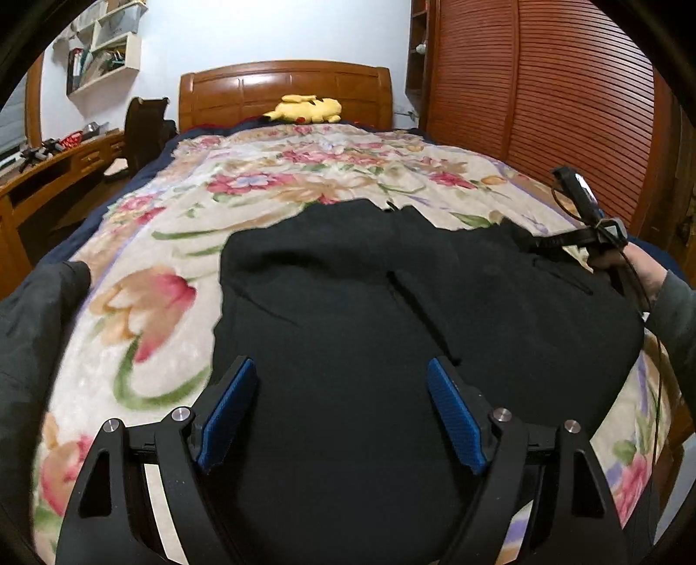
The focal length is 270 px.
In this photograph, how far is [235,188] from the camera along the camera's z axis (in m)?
0.508

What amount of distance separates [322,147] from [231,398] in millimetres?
1103

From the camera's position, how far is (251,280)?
0.214 m

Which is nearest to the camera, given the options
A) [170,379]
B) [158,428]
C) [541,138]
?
[158,428]

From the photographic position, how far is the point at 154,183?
64.0 centimetres

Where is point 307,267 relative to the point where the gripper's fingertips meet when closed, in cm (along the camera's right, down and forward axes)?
(-2.6, -5.4, 8.8)

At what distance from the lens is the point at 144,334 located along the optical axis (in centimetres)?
20.2

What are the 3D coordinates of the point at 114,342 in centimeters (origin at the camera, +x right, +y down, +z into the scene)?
(-21.9, 5.0, 18.9)

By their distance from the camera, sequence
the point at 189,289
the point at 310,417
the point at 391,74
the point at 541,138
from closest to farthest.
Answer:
1. the point at 310,417
2. the point at 189,289
3. the point at 541,138
4. the point at 391,74

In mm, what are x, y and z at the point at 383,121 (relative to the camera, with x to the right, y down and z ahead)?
(301, -1193, 1600)

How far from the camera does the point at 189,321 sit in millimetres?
220

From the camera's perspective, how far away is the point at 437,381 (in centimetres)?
10.4

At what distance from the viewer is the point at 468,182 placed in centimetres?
61.6

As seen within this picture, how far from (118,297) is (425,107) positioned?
179.2 centimetres

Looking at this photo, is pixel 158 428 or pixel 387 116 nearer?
pixel 158 428

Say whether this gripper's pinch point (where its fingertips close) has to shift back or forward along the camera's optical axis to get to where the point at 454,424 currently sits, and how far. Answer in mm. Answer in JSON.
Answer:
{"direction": "back", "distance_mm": 48}

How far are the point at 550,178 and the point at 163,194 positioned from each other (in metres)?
1.269

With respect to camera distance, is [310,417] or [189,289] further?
[189,289]

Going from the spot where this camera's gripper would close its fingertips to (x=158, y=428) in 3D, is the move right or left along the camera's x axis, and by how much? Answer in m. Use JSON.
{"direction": "left", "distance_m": 0.056}

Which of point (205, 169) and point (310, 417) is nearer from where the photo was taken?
point (310, 417)

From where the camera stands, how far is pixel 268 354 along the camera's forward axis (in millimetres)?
151

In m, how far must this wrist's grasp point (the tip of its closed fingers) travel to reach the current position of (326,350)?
0.025

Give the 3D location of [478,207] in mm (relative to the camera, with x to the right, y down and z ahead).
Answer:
(288, -176, 489)

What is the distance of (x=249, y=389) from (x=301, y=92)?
1.843 meters

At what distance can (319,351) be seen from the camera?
0.153 m

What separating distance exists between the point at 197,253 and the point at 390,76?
77.59 inches

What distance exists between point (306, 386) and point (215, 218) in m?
0.360
